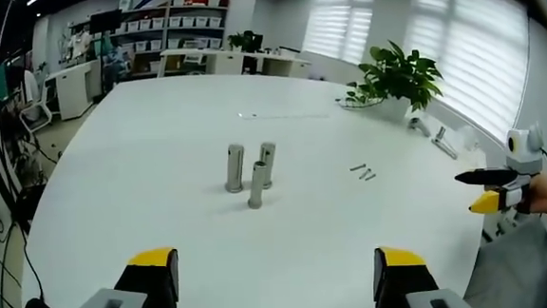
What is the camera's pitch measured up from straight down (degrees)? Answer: 59
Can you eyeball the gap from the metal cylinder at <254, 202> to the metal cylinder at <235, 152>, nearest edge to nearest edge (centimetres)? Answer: 2.5
